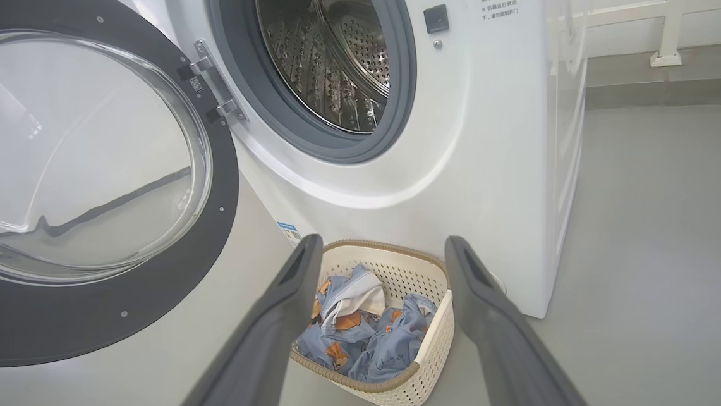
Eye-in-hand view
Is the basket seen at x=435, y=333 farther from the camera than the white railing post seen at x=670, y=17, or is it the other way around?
the white railing post
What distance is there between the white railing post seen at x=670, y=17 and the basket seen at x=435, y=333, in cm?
approx. 110.6 cm
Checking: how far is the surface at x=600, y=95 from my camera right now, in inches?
approx. 35.5 in
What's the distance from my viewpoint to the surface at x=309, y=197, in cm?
approx. 61.0 cm
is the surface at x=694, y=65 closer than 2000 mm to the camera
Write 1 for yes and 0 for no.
1
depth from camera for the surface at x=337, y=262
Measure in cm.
approx. 62.9 cm
